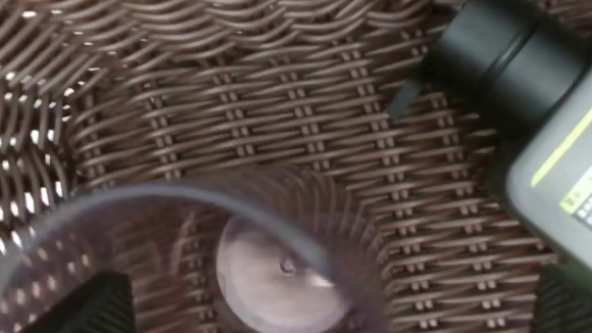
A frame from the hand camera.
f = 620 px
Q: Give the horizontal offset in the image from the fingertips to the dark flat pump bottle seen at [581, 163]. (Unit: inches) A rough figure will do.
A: 2 to the right
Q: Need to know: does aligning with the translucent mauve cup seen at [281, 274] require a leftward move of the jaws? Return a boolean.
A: true
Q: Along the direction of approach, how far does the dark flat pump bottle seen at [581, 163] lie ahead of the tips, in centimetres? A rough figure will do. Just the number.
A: 3
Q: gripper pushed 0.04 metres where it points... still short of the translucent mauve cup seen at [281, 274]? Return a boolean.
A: true
